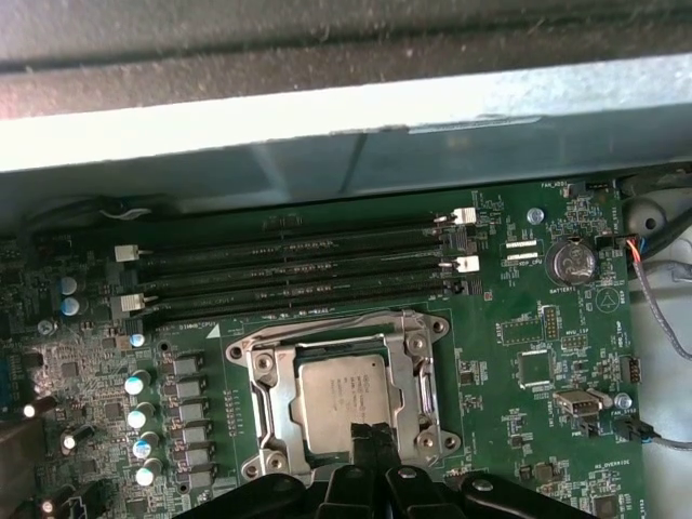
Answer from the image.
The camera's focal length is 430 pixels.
Prompt: I need to know: is the grey-brown square cpu @ (340, 395) over 100 millimeters from the camera?
a. No
b. Yes
Response: b

Prompt: So how far away from us is the silver cpu cover @ (413, 372) in this picture?
a. 196 millimeters
b. 93 millimeters
Response: a

Prompt: distance the point at (24, 241) and the silver cpu cover @ (413, 372)
a. 390 millimeters
b. 598 millimeters
c. 254 millimeters
d. 166 millimeters
Response: d

